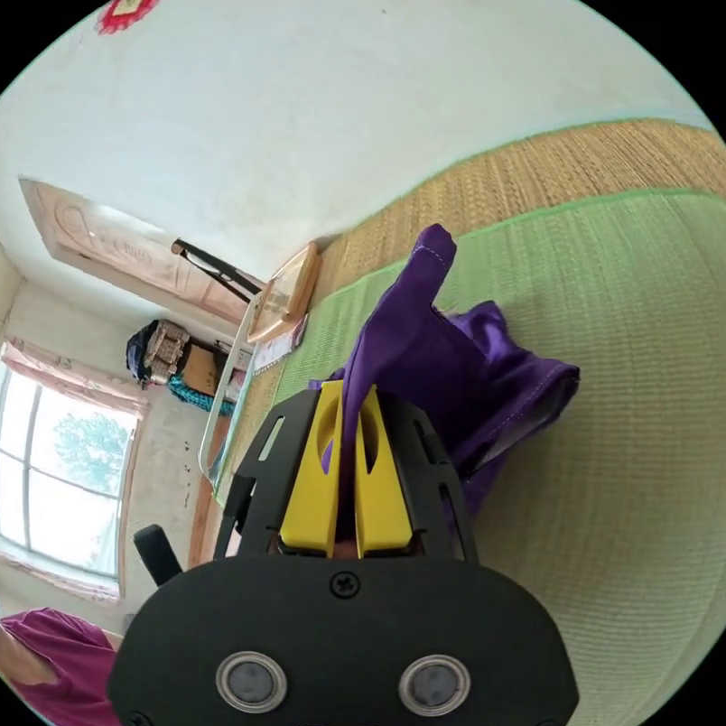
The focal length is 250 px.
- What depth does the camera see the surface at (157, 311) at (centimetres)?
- 166.6 cm.
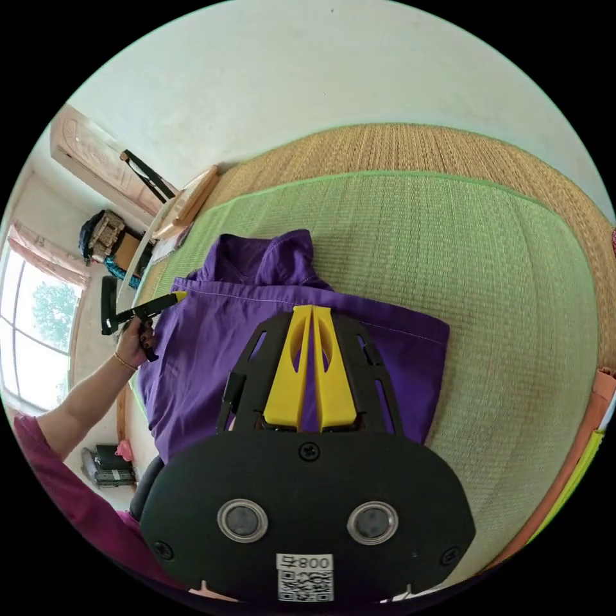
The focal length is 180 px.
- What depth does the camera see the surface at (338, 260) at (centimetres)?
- 24.1 cm.
